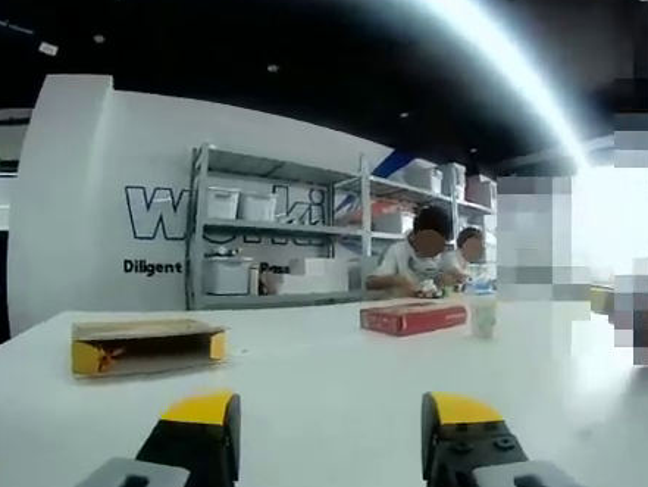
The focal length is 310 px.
Could you work out the distance between the surface at [122, 146] and the surface at [182, 462]?
A: 11.1 m B: 3.0 m C: 5.7 m
B
what is distance of the surface at [450, 127] to the camera
A: 2.0 m B: 0.7 m C: 3.4 m D: 1.2 m
C
Can you tell how far the surface at [99, 415] is from the camera? Round it.
0.2 m
